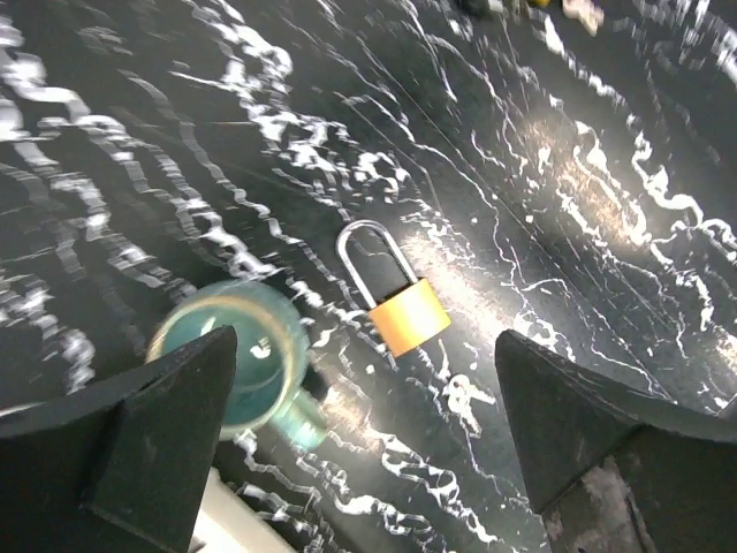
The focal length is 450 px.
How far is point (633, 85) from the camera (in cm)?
38.8
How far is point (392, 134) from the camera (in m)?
0.376
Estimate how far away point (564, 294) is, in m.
0.395
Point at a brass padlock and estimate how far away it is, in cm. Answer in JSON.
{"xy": [410, 317], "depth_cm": 36.8}
